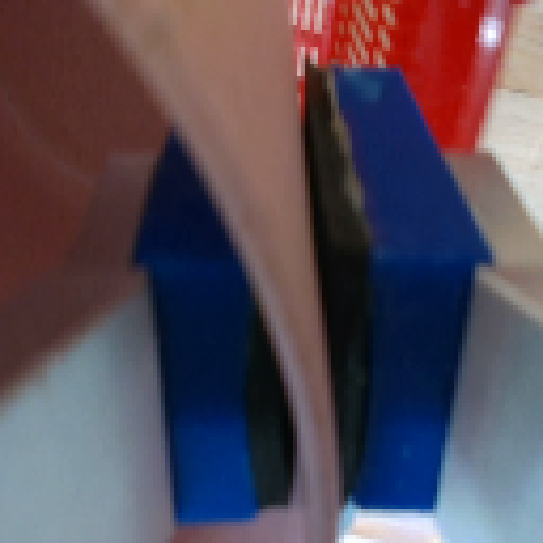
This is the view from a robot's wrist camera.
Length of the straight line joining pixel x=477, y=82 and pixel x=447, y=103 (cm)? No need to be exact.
2
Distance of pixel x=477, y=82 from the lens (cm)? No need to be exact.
31
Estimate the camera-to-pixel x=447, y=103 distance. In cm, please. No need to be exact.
32
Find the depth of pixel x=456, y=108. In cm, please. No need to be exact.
32
